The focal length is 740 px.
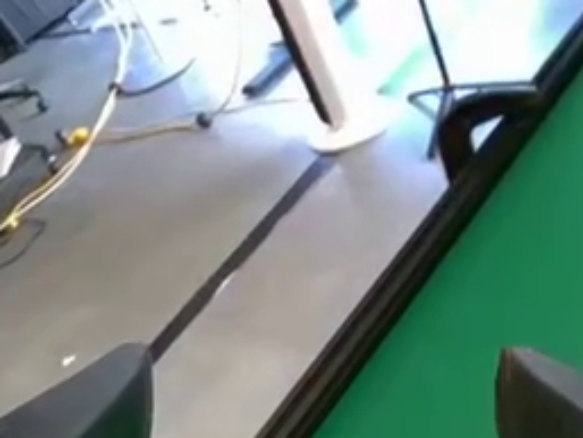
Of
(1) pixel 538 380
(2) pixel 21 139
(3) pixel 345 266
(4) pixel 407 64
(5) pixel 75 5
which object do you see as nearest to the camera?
(1) pixel 538 380

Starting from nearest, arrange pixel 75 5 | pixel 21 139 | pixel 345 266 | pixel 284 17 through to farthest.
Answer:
pixel 345 266 → pixel 284 17 → pixel 21 139 → pixel 75 5

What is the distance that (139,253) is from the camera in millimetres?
2341

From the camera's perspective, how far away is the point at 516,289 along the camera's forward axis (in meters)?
0.458

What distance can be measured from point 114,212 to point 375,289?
2263mm

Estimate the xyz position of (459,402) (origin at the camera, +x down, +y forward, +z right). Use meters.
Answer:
(0.102, 0.409, 0.093)

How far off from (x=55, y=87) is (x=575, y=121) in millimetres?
3832

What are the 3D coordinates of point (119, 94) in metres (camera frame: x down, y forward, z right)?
(-0.605, 3.574, -0.843)

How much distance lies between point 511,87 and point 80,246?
2164 millimetres

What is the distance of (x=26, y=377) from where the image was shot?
2044mm

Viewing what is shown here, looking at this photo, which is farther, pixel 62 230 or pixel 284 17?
pixel 62 230

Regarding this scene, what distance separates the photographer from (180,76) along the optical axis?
11.229 ft

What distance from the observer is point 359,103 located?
7.756ft

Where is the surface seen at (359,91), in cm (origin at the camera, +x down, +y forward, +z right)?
(-39.9, 236.1, 21.1)

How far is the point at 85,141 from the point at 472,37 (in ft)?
5.584

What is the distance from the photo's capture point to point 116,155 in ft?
9.923

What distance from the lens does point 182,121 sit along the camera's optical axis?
119.19 inches

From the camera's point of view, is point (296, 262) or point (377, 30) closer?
point (296, 262)

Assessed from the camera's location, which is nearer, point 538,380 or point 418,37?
point 538,380

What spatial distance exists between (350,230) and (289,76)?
1118 mm

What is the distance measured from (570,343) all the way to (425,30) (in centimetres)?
248.9

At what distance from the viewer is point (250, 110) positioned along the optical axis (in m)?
2.846

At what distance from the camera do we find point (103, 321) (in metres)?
2.117
